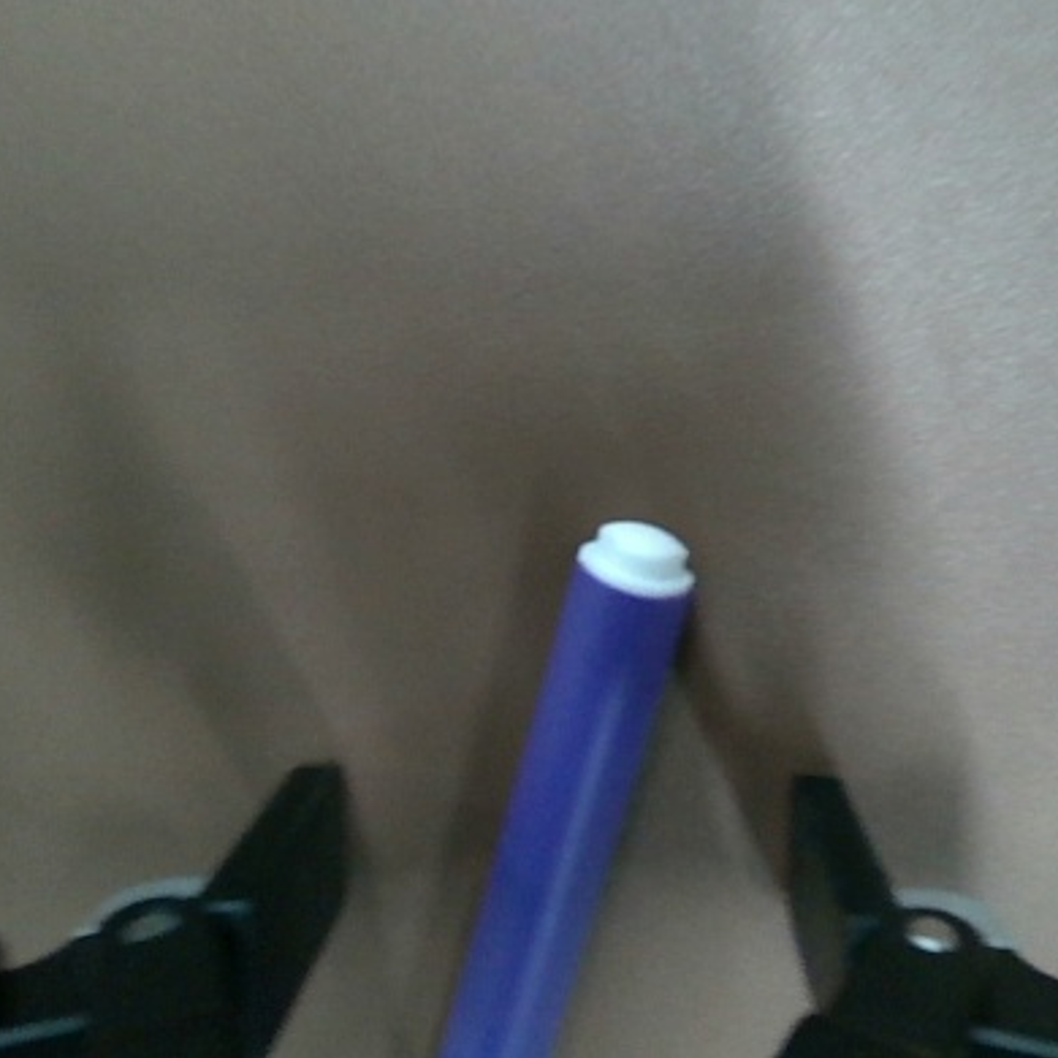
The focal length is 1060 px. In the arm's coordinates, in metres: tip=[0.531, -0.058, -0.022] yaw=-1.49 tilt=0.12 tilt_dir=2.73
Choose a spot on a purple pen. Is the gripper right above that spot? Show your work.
Purple pen: pixel (609, 712)
Where the gripper would land: (563, 818)
Error right in the image ≈ 0.010 m
Error up in the image ≈ 0.034 m
Image right, in the arm's axes = (cos(yaw), sin(yaw)) = (cos(-1.49), sin(-1.49)) = (0.081, -0.997)
Image up, in the arm's axes = (-sin(yaw), cos(yaw)) = (0.997, 0.081)
Move = error right × image right + error up × image up = 0.010 × (0.081, -0.997) + 0.034 × (0.997, 0.081) = (0.035, -0.007) m
Goal = tip + move = (0.531, -0.058) + (0.035, -0.007) = (0.566, -0.065) m
Distance to move = √(0.035² + (-0.007)²) = 0.036 m
Lined up (within 0.02 m)? 0.036 ≥ 0.02, so no
